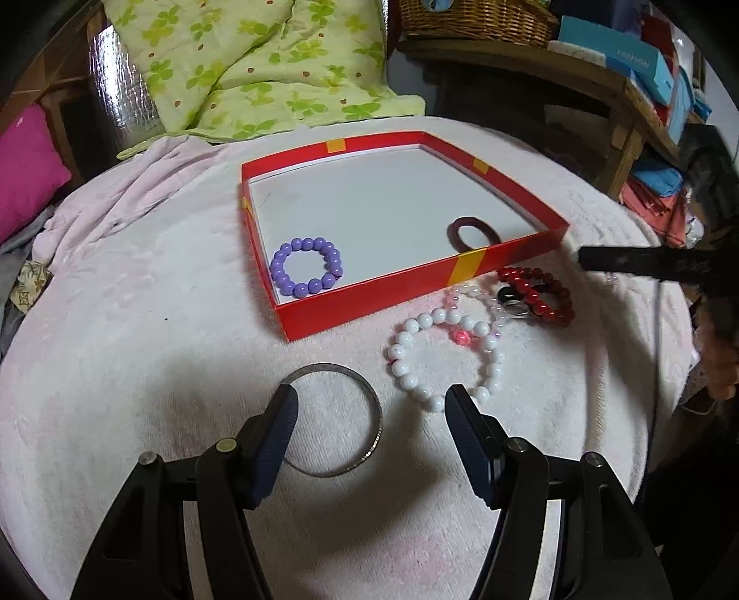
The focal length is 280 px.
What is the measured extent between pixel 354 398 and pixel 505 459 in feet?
0.30

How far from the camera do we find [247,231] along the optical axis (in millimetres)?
248

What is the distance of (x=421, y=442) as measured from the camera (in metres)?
0.13

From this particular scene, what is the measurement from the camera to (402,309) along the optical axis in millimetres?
182

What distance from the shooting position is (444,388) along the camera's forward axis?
149 mm

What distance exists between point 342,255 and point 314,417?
0.394ft

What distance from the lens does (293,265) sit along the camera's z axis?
0.20m

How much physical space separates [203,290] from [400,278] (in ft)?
0.52

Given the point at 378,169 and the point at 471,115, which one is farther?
the point at 471,115

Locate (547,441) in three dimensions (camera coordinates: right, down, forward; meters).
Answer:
(0.102, 0.071, 0.127)

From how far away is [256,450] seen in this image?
73 millimetres

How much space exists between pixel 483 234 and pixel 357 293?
0.460ft

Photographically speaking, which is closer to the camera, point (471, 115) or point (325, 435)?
point (325, 435)

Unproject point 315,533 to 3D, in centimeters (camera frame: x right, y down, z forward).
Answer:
(-2.6, 10.4, 10.5)

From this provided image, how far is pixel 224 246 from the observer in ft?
0.78

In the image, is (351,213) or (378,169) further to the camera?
(378,169)

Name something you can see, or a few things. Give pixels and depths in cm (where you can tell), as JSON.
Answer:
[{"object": "dark maroon band", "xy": [474, 231]}, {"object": "purple bead bracelet", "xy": [305, 267]}, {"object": "red bead bracelet", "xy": [540, 295]}, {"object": "magenta cushion", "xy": [27, 166]}, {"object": "red box", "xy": [370, 300], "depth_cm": 16.7}, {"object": "white bead bracelet", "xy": [444, 356]}]

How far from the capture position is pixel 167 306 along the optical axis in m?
0.19
